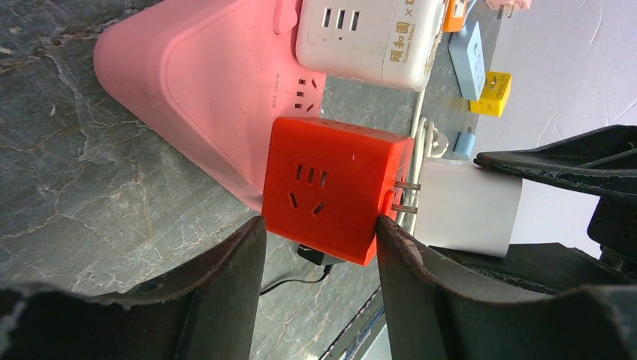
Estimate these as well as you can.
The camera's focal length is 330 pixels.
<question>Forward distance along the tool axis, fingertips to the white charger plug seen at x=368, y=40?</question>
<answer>1.9 inches along the approach axis.</answer>
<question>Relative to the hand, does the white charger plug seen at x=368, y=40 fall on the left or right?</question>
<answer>That's right.</answer>
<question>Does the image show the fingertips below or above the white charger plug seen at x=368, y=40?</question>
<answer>In the image, the fingertips are below the white charger plug seen at x=368, y=40.</answer>
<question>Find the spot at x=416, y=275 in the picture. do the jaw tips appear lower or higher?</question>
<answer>The jaw tips are higher in the picture.</answer>
